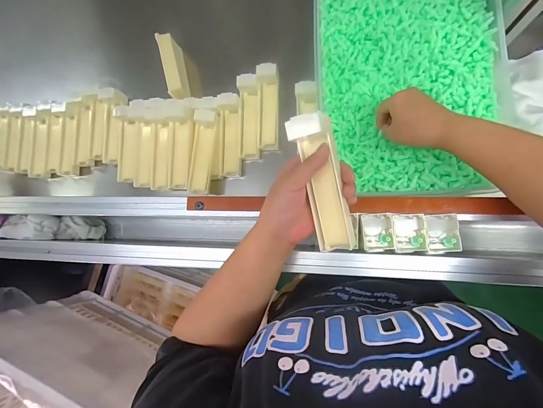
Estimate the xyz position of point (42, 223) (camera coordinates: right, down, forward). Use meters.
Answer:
(-0.380, 0.033, 0.492)

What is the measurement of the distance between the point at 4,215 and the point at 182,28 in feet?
7.774

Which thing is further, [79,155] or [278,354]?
[79,155]

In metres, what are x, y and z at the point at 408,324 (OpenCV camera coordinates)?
(0.113, 0.100, 0.246)

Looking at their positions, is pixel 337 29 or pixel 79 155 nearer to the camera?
pixel 337 29

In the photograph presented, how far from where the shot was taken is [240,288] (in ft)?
1.067

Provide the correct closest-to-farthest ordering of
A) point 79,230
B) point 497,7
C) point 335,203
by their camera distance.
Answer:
point 335,203 < point 497,7 < point 79,230

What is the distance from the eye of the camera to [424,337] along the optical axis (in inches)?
9.11

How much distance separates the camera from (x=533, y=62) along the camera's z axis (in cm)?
46.0

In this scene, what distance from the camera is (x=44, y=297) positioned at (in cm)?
90.6

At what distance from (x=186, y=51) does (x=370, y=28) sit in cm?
244.5

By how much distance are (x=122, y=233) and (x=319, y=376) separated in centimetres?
49.1

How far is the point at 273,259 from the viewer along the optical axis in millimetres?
326

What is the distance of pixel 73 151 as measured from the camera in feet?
2.005

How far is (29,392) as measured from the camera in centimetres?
42.9

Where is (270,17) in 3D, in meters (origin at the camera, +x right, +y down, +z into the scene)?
(-0.007, -1.547, 2.456)

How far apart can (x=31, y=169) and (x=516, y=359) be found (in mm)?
808

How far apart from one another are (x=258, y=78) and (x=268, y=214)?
1.019 ft

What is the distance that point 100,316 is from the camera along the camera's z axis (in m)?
0.710

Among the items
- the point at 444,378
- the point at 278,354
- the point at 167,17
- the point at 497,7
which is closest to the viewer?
the point at 444,378

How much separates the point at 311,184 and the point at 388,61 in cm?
27.1

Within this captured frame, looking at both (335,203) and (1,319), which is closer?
(335,203)

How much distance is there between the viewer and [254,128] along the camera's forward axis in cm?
53.4
